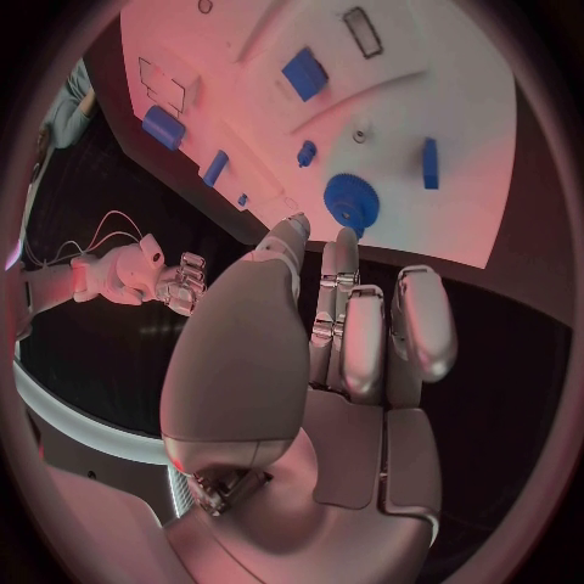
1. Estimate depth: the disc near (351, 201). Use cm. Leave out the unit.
16
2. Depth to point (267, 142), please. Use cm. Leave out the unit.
16
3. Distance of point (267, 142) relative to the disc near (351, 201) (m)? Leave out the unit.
0.11
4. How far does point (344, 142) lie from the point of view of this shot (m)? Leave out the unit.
0.12
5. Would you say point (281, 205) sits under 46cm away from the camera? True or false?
True.
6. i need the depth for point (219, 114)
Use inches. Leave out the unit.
5
